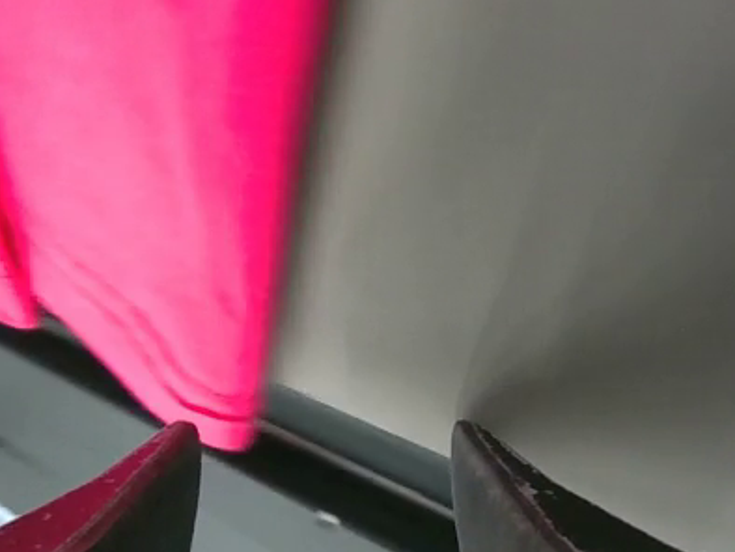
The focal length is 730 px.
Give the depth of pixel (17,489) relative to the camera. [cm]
From the lens, pixel (17,489) is about 30.7 cm away.

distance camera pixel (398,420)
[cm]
Pixel (398,420) is at a depth of 15.9 cm.

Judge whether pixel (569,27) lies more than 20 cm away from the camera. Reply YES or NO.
NO

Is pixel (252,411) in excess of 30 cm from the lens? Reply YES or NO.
NO

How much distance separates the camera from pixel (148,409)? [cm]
Seen from the camera, pixel (148,409) lies at a depth of 21.9 cm.

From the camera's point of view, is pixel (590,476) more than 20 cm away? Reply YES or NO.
NO

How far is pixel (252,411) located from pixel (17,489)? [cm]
distance from pixel (252,411) to pixel (17,489) is roughly 18.9 cm

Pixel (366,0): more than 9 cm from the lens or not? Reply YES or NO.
YES

